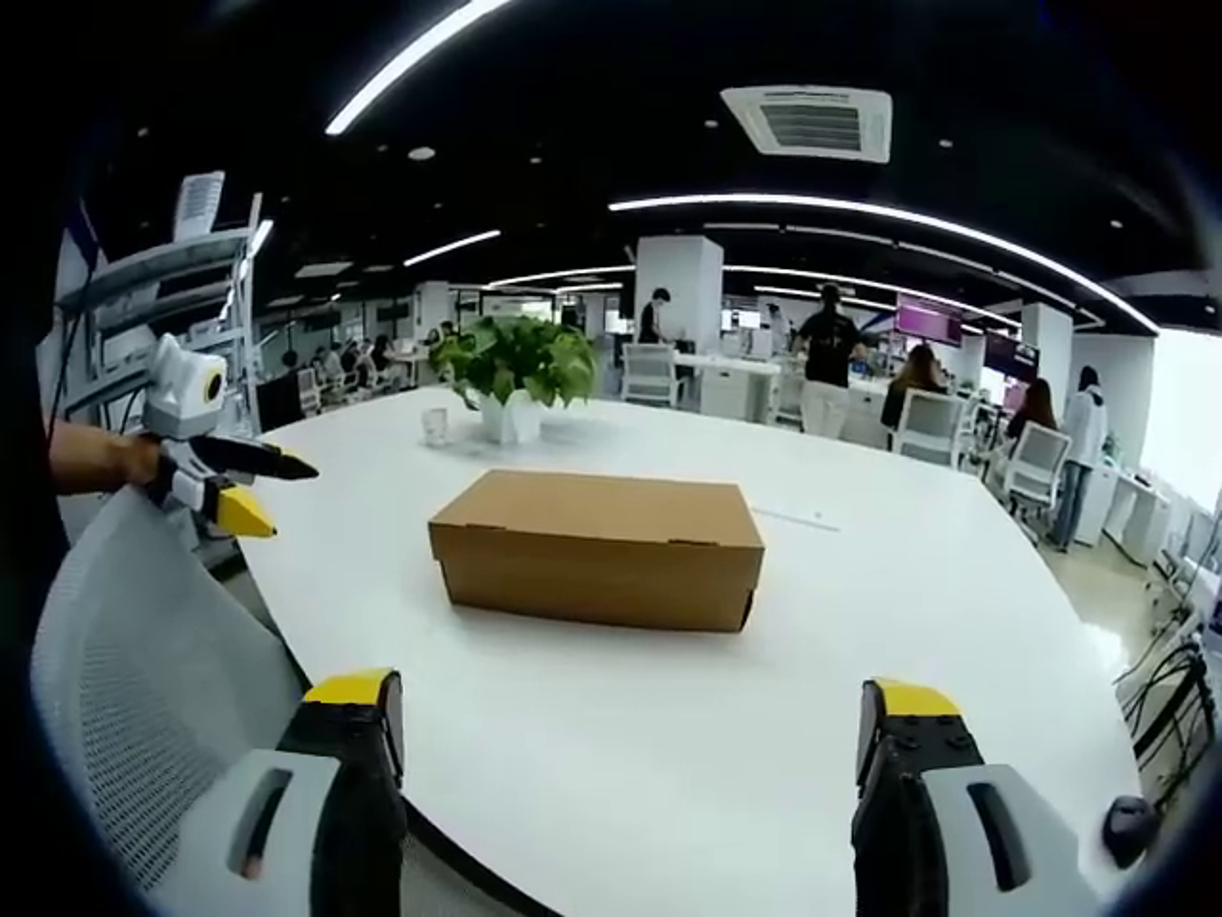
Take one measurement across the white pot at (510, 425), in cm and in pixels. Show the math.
Actual size ≈ 13.5 cm
Edge pixels: (484, 422), (541, 413)
Size in pixels = √((541 - 484)² + (422 - 413)²) = 58 px
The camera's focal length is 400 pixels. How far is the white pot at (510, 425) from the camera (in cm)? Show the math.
Depth = focal length × actual size / size in pixels = 400 × 13.5 / 58 = 93.1 cm
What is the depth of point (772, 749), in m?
0.23
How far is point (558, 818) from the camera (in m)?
0.18
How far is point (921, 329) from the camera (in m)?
2.43
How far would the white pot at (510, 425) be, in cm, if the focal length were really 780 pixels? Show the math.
Depth = focal length × actual size / size in pixels = 780 × 13.5 / 58 = 181.6 cm
